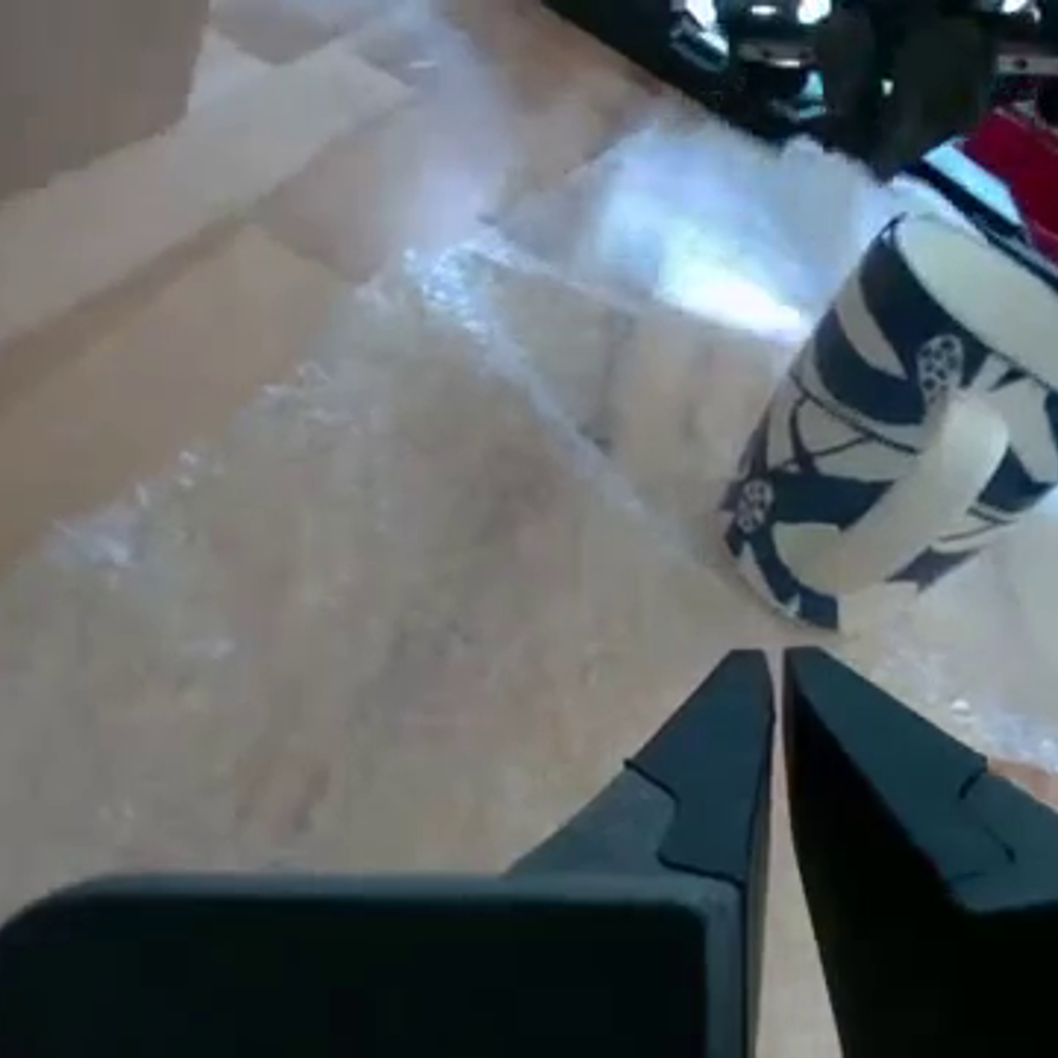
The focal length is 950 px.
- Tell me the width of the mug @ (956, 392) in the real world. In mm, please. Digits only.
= 74
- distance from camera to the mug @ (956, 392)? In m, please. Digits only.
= 0.232
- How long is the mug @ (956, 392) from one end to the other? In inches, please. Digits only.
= 4.8
